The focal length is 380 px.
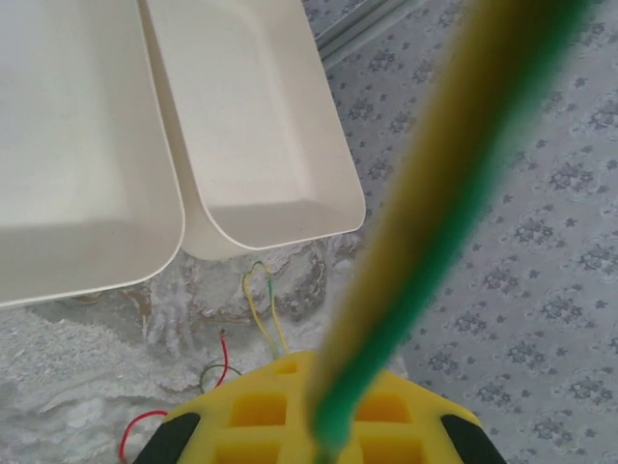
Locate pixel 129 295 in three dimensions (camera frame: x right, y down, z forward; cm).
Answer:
(-14.8, 5.1, 30.4)

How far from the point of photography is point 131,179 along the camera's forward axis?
304mm

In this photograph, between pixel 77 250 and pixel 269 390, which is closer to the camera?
pixel 269 390

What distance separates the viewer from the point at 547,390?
1.809ft

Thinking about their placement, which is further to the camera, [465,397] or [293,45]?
[465,397]

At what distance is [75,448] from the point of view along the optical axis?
0.815 ft

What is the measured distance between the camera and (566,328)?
1.742 feet

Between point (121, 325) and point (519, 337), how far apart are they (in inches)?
21.41

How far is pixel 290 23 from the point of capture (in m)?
0.52

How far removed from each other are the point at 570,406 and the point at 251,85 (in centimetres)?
63.3

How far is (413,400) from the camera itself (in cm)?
6.8

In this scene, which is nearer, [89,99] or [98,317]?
[98,317]

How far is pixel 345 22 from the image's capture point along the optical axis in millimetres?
645

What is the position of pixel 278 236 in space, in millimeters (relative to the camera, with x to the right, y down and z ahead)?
(-41, 4, 440)

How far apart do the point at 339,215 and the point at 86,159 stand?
0.29m

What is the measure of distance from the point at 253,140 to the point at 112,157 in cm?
19.1

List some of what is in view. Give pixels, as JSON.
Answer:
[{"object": "cable", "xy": [434, 203]}]

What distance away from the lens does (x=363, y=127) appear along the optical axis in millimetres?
684
